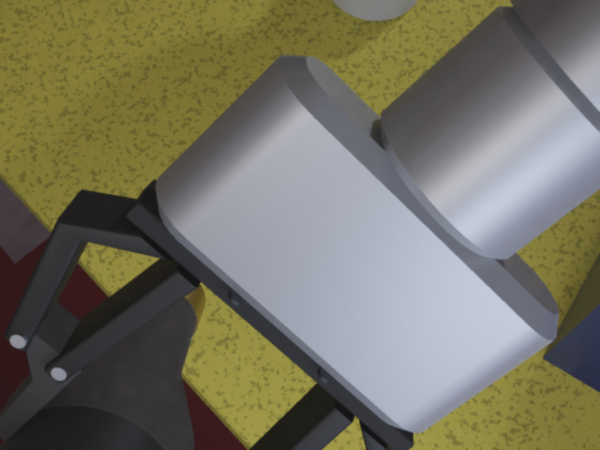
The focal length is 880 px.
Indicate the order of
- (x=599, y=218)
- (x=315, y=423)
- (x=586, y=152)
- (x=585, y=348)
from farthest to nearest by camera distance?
(x=599, y=218) → (x=585, y=348) → (x=315, y=423) → (x=586, y=152)

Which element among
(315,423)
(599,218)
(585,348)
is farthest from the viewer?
(599,218)

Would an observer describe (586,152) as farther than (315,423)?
No

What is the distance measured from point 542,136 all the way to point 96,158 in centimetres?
53.2

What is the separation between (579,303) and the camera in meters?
0.602

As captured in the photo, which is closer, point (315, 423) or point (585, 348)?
point (315, 423)

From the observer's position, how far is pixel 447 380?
23.9cm

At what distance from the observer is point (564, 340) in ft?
1.910

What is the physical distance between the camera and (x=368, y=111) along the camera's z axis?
0.230 metres

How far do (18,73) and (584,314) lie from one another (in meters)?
0.471

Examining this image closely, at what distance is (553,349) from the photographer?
1.979 feet

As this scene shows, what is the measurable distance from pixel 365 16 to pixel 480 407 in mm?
331

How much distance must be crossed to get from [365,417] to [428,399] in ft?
0.073

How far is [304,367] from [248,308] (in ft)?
0.079

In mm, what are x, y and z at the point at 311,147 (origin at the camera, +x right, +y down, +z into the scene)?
(3, -19, 213)

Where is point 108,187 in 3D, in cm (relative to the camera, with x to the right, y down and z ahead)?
(-14.6, -2.9, 67.3)

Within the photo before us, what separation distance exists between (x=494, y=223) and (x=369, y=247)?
33 millimetres

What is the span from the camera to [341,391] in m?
0.252

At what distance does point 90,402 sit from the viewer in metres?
0.277

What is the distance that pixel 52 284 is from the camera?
0.798 feet

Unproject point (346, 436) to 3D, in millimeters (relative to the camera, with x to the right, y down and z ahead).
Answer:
(32, 144, 602)

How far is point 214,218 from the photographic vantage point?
0.224 m
